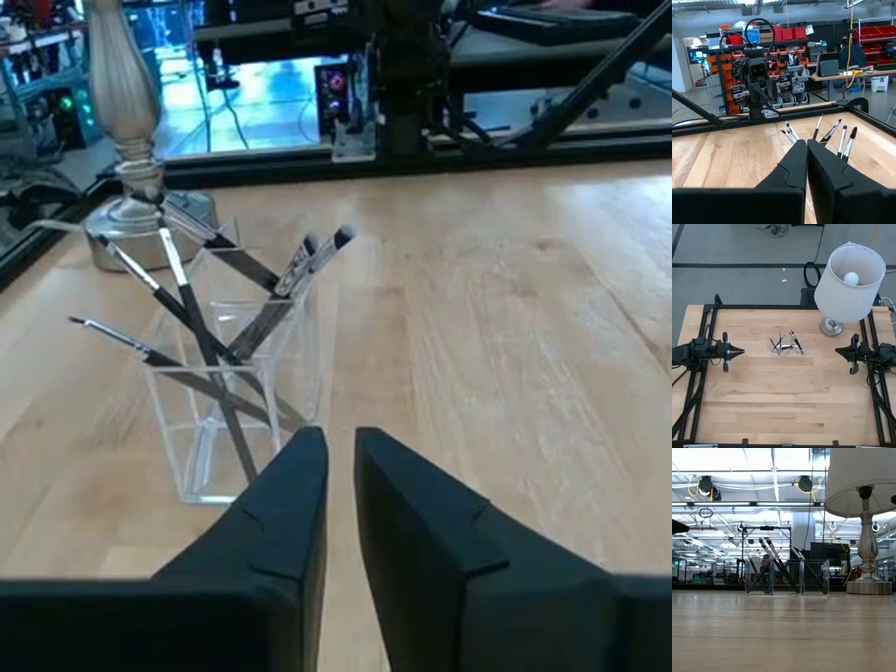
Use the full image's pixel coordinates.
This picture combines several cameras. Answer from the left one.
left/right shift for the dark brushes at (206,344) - left by 4.4cm
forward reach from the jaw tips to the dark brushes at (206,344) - 17.3cm
